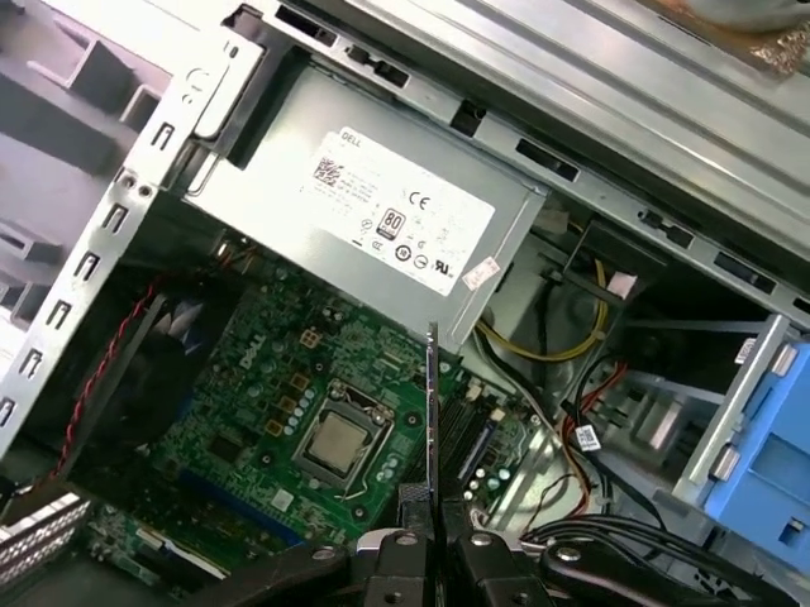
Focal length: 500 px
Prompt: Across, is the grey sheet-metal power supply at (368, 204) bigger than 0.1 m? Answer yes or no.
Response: no

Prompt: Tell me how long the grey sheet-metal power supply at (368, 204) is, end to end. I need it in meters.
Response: 0.113 m

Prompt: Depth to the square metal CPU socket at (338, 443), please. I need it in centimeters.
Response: 34.5 cm

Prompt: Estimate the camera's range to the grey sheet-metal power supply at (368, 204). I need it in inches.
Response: 8.3 in

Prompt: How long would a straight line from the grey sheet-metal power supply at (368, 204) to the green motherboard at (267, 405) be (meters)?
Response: 0.196 m

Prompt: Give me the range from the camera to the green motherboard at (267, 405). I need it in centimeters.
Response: 35.1 cm

